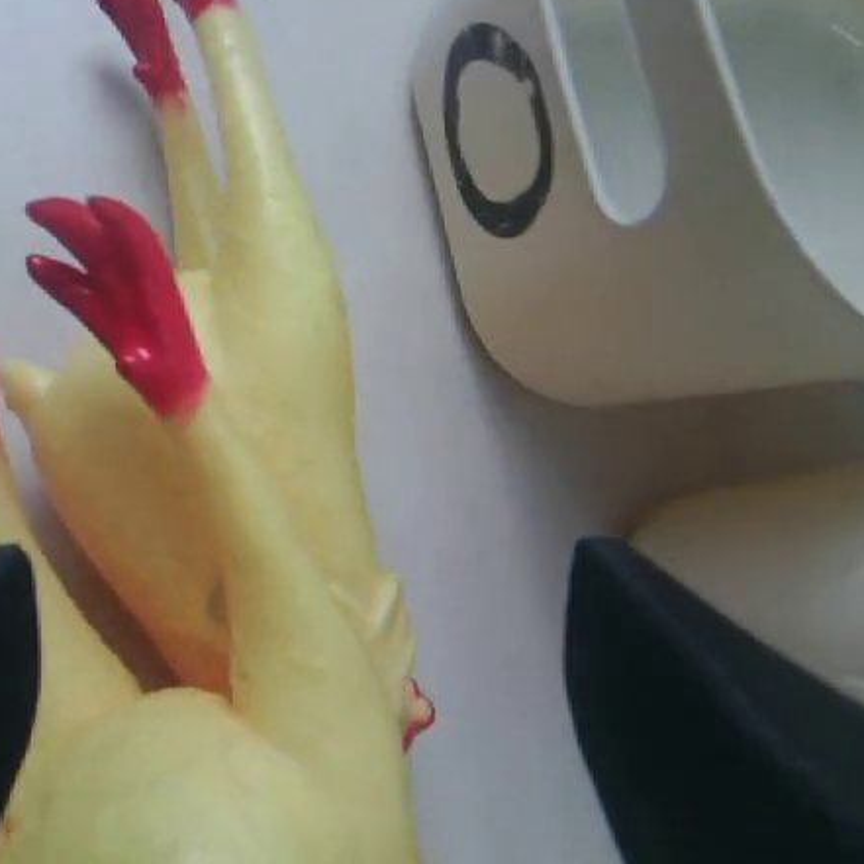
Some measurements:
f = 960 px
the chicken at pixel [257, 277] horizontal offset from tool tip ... 1 centimeter to the left
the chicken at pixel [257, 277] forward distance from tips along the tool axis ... 11 centimeters
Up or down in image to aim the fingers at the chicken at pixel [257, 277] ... Up
